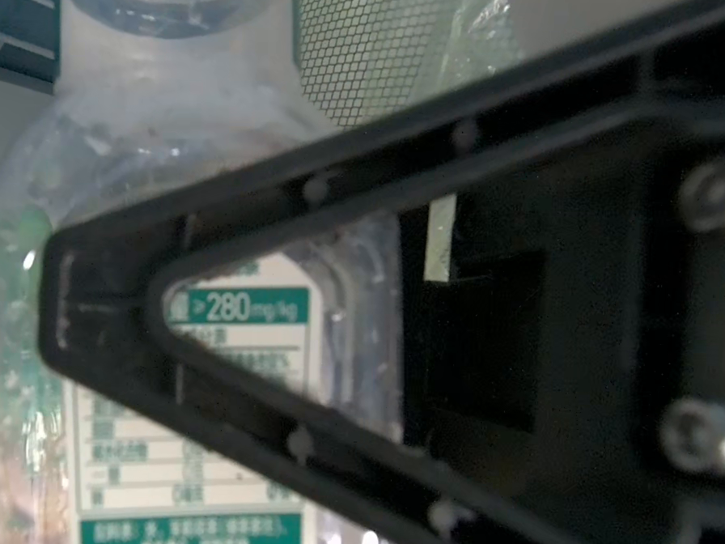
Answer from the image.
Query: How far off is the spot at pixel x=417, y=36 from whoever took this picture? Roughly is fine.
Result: The spot at pixel x=417, y=36 has a depth from the camera of 22cm.
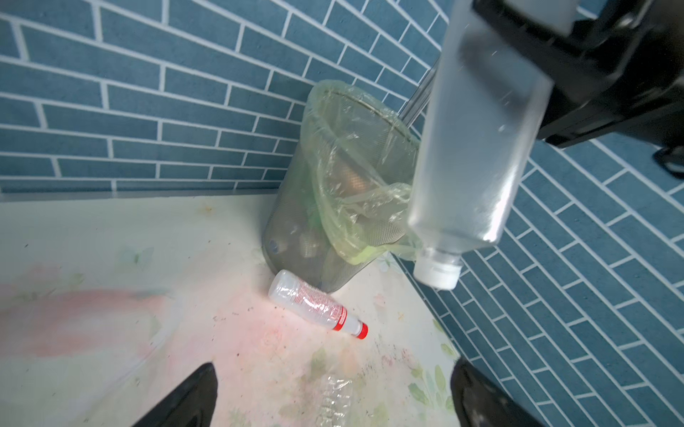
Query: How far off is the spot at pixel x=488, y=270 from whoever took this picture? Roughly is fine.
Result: The spot at pixel x=488, y=270 has a depth from the camera of 61cm.
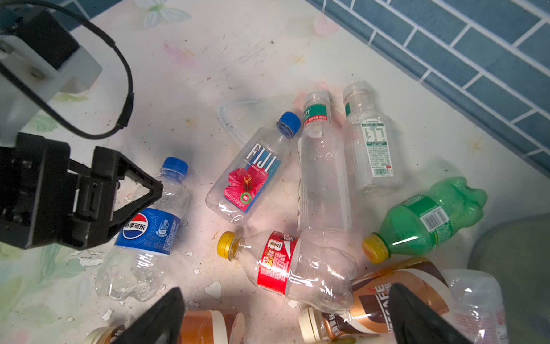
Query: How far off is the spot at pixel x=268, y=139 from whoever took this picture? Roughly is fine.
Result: The spot at pixel x=268, y=139 has a depth from the camera of 27cm.
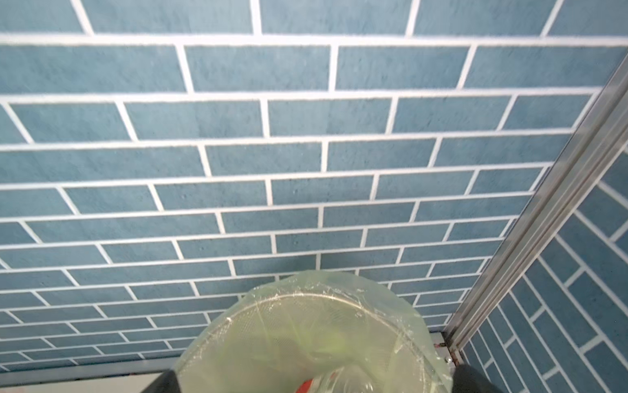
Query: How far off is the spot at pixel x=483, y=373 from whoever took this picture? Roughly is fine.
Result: The spot at pixel x=483, y=373 has a depth from the camera of 51cm.
